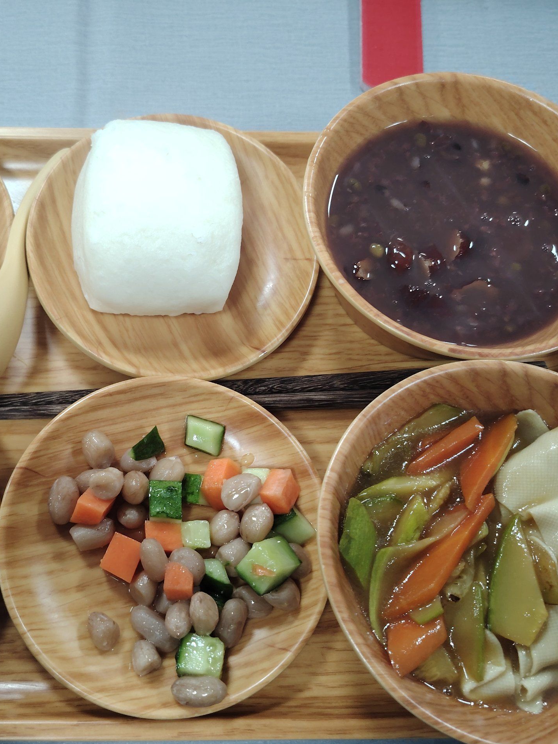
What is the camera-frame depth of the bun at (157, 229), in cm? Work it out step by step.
Opposite edges: (154, 120), (154, 315)
True size across the view ≈ 8.4 cm
Size in the image = 315 - 120 = 195 px
Focal length ≈ 740 px
Distance from the camera = focal length × true size / size in the image = 740 × 8.4 / 195 = 31.9 cm
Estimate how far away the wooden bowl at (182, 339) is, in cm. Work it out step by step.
Opposite edges: (26, 254), (314, 254)
True size across the view ≈ 13.0 cm
Size in the image = 314 - 26 = 288 px
Distance from the camera = focal length × true size / size in the image = 740 × 13.0 / 288 = 33.4 cm
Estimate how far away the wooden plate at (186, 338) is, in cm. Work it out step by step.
Opposite edges: (25, 250), (313, 250)
True size across the view ≈ 12.9 cm
Size in the image = 313 - 25 = 288 px
Distance from the camera = focal length × true size / size in the image = 740 × 12.9 / 288 = 33.1 cm
